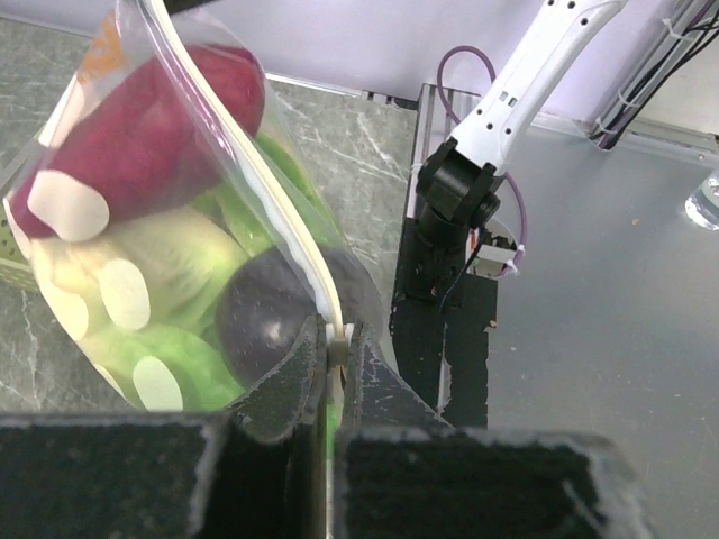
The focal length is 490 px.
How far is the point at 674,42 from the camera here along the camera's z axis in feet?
2.04

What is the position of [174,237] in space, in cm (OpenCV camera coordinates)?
(-6.8, -1.2, 18.0)

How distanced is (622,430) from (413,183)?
1.294 ft

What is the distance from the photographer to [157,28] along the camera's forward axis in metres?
0.14

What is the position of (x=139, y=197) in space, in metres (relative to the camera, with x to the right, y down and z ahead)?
(-0.079, -0.026, 0.176)

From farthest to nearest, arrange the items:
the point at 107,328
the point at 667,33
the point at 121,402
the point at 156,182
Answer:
the point at 667,33, the point at 121,402, the point at 107,328, the point at 156,182

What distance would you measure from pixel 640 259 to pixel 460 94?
371 millimetres

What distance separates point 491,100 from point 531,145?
0.32 meters

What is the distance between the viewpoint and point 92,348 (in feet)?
0.67

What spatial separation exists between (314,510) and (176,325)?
0.14m

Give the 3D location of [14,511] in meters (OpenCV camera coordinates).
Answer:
(-0.022, 0.015, 0.031)

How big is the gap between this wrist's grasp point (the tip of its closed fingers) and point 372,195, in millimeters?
515

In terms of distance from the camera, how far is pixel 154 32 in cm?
14.1

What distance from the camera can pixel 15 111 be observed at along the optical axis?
0.64 m

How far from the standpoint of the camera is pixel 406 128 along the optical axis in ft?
2.38

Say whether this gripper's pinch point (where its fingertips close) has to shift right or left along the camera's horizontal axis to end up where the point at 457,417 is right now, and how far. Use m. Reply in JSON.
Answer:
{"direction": "right", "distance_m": 0.108}

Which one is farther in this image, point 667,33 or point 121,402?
point 667,33

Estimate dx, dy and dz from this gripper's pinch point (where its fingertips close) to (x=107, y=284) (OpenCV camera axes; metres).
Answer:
(-0.096, -0.012, 0.043)

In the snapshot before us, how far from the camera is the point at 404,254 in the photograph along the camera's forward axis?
599mm

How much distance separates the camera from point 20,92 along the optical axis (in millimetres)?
658

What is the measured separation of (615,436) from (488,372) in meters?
0.15

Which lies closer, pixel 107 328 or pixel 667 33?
pixel 107 328

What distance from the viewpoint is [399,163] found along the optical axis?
0.69 m

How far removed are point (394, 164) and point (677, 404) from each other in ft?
1.52

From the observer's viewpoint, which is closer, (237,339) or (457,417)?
(237,339)

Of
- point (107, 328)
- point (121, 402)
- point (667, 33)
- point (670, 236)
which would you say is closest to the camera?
point (107, 328)

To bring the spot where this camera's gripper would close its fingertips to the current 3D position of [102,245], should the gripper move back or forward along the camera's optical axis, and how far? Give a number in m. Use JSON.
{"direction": "forward", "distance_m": 0.038}
